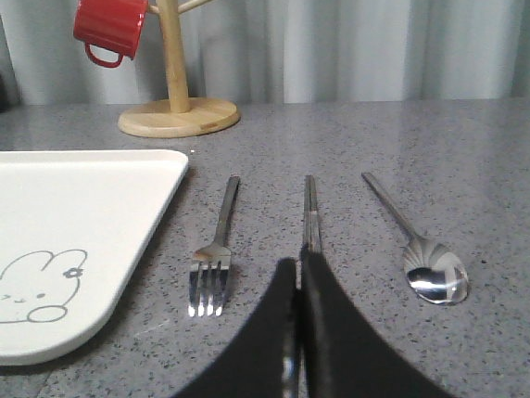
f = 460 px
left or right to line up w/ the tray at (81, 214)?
left
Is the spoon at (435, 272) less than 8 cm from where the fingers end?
nope
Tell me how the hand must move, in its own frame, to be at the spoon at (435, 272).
8.0 cm right, then 8.3 cm down, then 13.3 cm forward
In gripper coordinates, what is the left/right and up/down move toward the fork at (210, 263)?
5.3 cm left, then 7.8 cm down
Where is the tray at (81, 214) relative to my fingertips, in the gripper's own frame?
17.0 cm left, then 9.1 cm down, then 22.1 cm forward
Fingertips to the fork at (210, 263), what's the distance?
16.3 cm
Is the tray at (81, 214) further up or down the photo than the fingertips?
up
